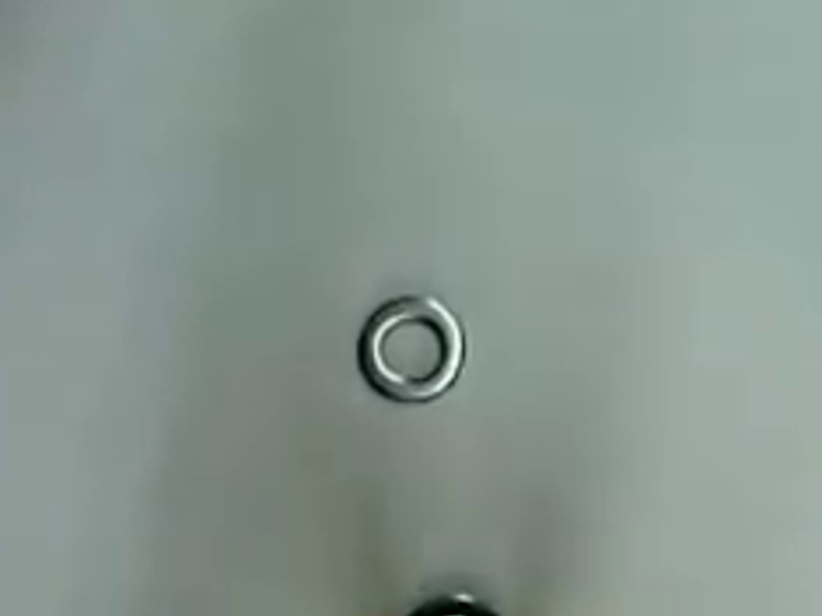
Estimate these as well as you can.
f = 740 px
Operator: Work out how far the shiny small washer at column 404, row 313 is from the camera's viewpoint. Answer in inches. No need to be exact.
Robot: 5
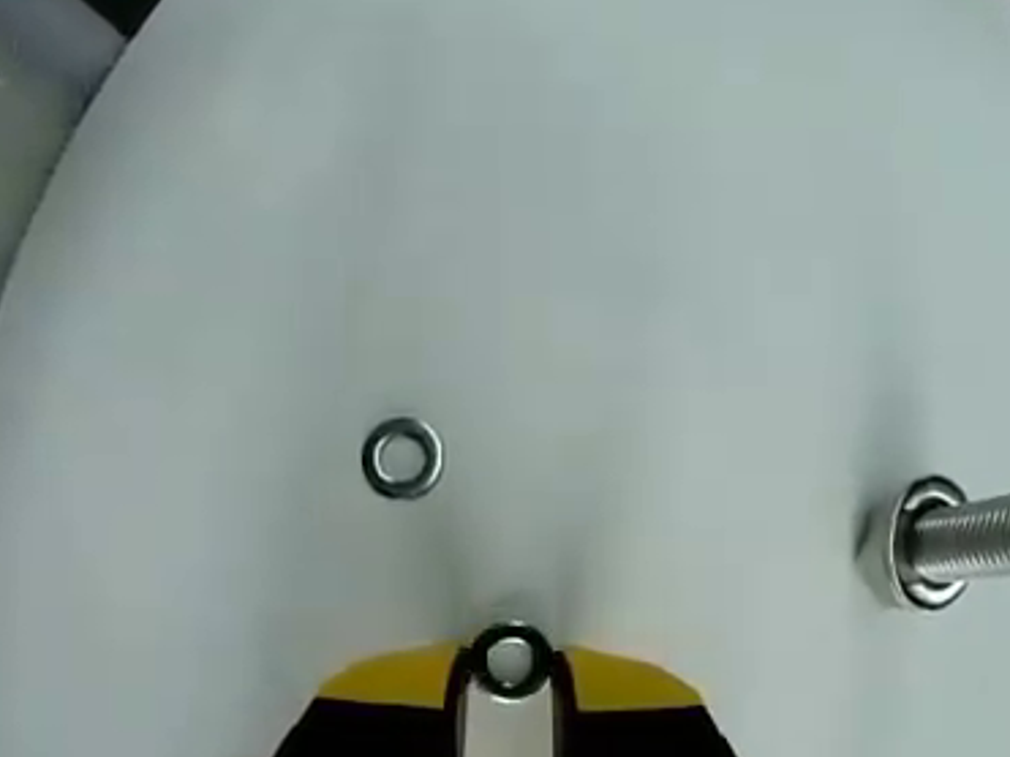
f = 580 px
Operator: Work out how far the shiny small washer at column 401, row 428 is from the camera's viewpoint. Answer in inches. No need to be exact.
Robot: 5
